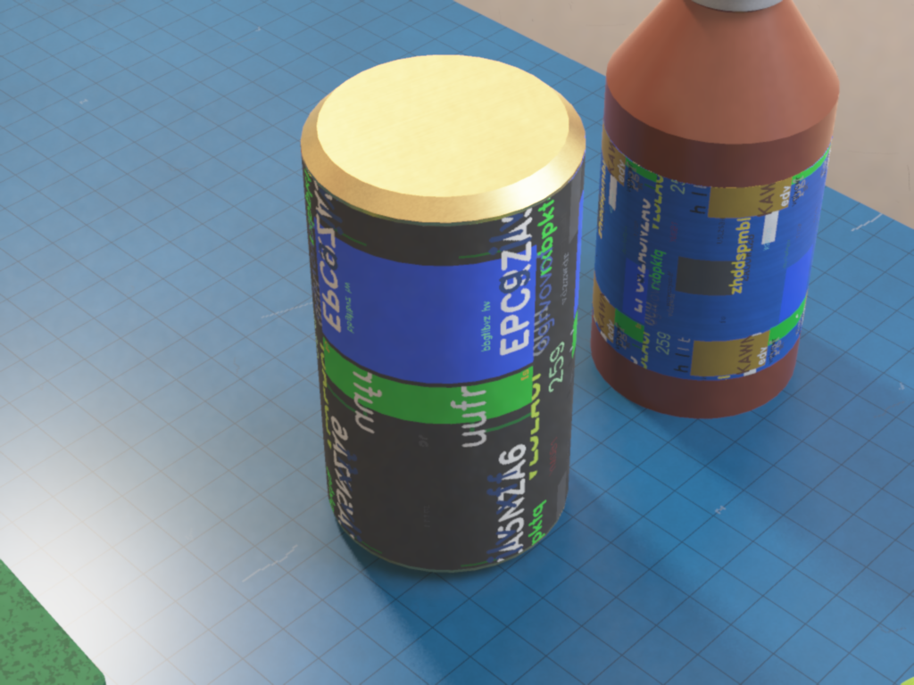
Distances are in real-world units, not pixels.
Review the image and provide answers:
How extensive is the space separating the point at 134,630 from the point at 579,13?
49.0 centimetres

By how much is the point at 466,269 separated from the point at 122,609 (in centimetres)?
13.8

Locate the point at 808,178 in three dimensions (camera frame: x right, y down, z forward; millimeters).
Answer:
(92, -43, 461)

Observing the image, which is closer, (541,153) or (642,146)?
(541,153)

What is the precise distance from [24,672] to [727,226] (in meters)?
0.21

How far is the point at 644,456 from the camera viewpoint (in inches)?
19.48

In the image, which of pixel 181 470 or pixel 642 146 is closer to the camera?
pixel 642 146

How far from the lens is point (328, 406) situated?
443 mm

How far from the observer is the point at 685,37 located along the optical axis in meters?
0.44

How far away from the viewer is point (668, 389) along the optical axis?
0.50 m

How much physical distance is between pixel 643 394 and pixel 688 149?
0.09 meters

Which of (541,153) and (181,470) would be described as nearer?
(541,153)

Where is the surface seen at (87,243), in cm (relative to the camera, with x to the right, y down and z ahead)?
(-12.0, -3.2, 57.0)

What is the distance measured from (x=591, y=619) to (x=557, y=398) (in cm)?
5.9

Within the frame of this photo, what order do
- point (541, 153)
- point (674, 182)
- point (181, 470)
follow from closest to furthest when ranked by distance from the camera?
point (541, 153), point (674, 182), point (181, 470)

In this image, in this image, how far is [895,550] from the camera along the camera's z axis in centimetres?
46.7

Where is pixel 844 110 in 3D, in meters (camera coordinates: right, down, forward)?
(0.169, -0.101, 0.765)

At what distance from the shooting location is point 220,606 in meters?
0.45

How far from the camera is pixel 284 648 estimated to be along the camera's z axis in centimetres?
44.4

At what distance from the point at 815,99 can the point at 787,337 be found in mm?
78

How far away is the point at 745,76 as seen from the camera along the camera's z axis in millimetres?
441

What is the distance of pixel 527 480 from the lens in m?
0.45

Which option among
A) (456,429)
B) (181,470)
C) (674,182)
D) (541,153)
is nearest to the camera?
(541,153)
